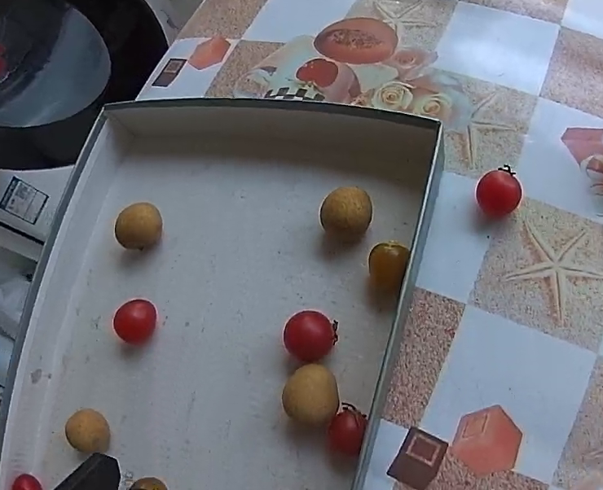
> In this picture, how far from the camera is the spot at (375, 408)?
7.5 in
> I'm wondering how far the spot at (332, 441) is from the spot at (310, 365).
1.4 in
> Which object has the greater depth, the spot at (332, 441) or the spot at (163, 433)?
the spot at (163, 433)
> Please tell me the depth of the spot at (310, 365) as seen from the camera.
8.5 in
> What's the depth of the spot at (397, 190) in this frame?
9.8 in
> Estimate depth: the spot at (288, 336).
8.7 in
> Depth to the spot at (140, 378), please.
10.1 in
